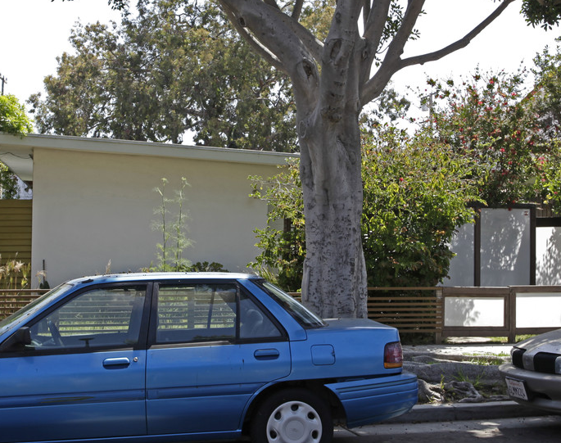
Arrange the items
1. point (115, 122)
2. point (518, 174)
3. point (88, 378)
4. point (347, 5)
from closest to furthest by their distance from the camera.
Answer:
point (88, 378) < point (347, 5) < point (518, 174) < point (115, 122)

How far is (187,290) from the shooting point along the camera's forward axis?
6.06 meters

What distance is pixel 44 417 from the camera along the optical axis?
5.42m

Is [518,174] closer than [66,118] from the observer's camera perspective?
Yes

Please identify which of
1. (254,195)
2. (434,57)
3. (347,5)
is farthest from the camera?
(254,195)

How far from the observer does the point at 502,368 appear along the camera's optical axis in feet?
25.5

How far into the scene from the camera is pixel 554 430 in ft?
24.4

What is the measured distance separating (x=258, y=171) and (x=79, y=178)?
3651 mm

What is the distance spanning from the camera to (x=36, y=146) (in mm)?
14051

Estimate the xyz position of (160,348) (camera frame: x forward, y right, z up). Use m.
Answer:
(5.74, -0.94, -0.99)

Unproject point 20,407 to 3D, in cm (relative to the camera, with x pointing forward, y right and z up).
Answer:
(540, -194, -138)

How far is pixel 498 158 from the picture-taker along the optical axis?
17.3 metres

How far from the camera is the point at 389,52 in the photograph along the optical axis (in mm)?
10305

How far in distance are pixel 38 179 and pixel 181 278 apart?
9.21 metres

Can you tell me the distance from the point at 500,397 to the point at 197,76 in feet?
74.9

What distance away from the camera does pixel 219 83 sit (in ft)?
96.6

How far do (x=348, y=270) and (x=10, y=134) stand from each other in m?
7.82

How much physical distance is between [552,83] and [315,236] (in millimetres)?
10418

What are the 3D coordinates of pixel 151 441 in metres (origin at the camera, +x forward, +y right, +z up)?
(5.65, -1.00, -1.70)

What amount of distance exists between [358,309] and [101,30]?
26.3 meters

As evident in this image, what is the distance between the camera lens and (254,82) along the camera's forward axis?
29.7 metres

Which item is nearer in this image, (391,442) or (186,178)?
(391,442)

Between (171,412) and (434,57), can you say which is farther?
(434,57)
